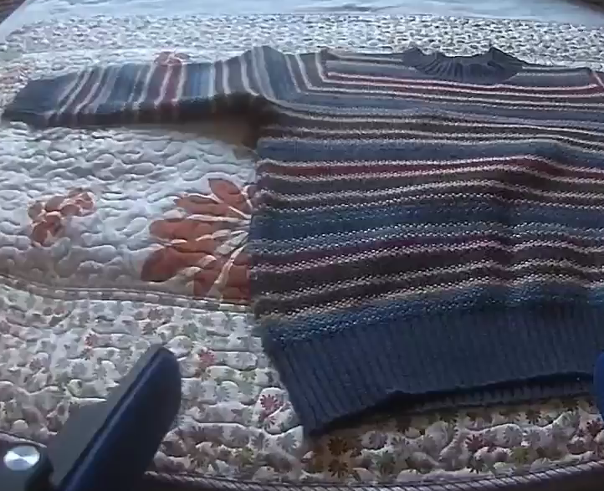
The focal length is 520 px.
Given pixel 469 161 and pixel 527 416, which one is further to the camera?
pixel 469 161

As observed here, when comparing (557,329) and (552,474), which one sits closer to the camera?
(552,474)

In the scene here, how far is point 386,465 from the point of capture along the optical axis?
33.8 cm

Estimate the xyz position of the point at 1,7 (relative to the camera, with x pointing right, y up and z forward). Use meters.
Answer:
(-1.367, 0.976, 1.792)

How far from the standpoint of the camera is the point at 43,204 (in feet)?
1.641

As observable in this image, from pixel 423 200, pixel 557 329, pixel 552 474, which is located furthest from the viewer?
pixel 423 200

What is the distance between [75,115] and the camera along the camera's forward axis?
1.997ft

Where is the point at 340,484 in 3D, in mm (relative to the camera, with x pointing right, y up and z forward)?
(21, -169, 334)

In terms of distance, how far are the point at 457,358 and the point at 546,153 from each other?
278mm

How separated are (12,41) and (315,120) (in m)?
0.673

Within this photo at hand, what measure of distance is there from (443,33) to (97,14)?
660mm

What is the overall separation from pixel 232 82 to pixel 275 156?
171 mm

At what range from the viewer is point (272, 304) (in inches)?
16.53

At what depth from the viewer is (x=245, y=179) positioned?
0.532m

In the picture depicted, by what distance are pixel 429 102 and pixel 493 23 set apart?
35.2 centimetres

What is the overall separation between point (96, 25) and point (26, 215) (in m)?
0.517

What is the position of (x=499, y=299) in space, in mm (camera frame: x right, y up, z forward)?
(167, -48, 416)

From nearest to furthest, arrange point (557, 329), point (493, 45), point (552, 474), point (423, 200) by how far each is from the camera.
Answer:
point (552, 474), point (557, 329), point (423, 200), point (493, 45)

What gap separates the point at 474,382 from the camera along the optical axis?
366 mm

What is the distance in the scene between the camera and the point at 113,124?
1.963ft

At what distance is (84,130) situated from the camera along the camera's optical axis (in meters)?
0.591

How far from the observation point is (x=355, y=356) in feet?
1.278
